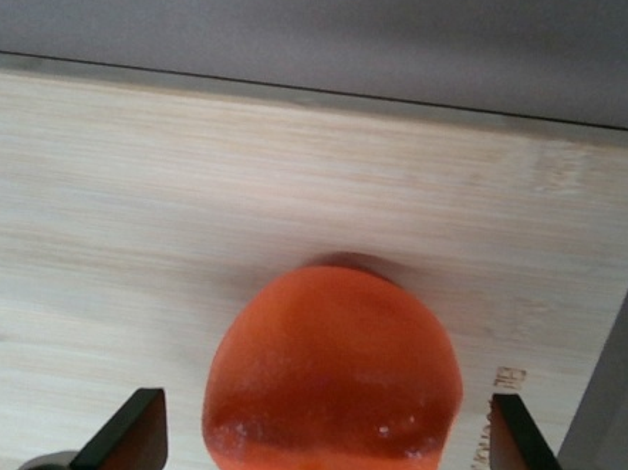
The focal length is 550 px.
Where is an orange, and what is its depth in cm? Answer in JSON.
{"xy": [331, 395], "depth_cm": 13.4}
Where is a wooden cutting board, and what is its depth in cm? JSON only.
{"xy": [118, 209], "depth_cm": 17.4}
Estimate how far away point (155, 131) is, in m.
0.16
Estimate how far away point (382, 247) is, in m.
0.17
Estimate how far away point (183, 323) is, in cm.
19.6
